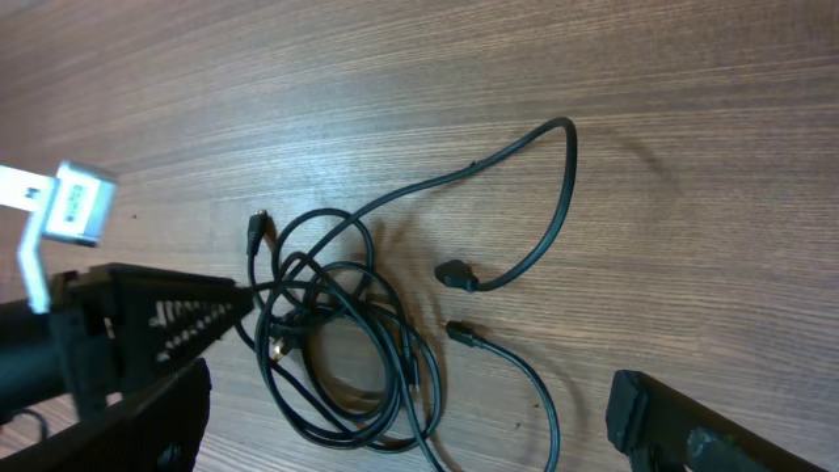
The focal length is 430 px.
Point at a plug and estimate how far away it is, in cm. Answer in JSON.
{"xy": [452, 273], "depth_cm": 30.3}
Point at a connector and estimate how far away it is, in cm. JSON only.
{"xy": [257, 223], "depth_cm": 38.1}
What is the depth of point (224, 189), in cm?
40.8
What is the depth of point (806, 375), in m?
0.226
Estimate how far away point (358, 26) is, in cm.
35.6
